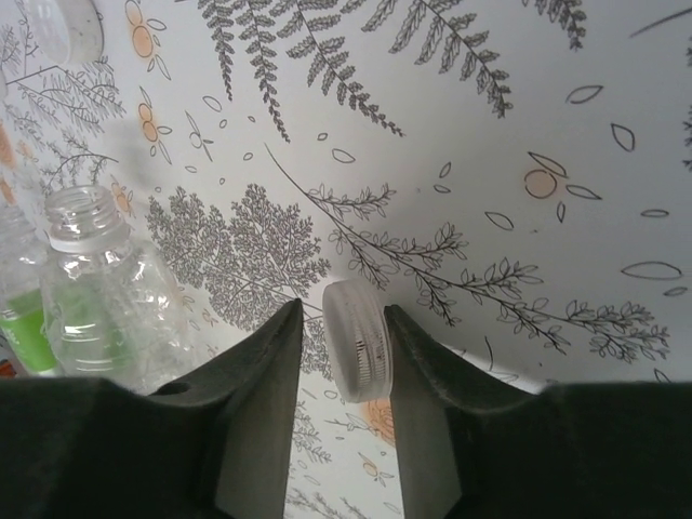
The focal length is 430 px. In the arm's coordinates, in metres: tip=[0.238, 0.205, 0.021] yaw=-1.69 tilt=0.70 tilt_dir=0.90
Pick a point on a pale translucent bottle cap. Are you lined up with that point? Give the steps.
Pale translucent bottle cap: at (359, 346)
Spot straight below the gripper: (343, 312)
Gap right in the image ≈ 0.013 m
Gap up in the image ≈ -0.005 m
Image right, in the arm's axes = (cos(yaw), sin(yaw)) = (cos(-1.69), sin(-1.69)) = (-0.119, -0.993)
Image up, in the arm's axes = (-sin(yaw), cos(yaw)) = (0.993, -0.119)
Move = gap right × image right + gap up × image up = 0.013 × (-0.119, -0.993) + (-0.005) × (0.993, -0.119) = (-0.007, -0.012) m
New position = tip + move = (0.238, 0.205) + (-0.007, -0.012) = (0.231, 0.193) m
Length of the move = √((-0.007)² + (-0.012)²) = 0.014 m
Lined up (within 0.02 m)? 0.014 < 0.02, so yes
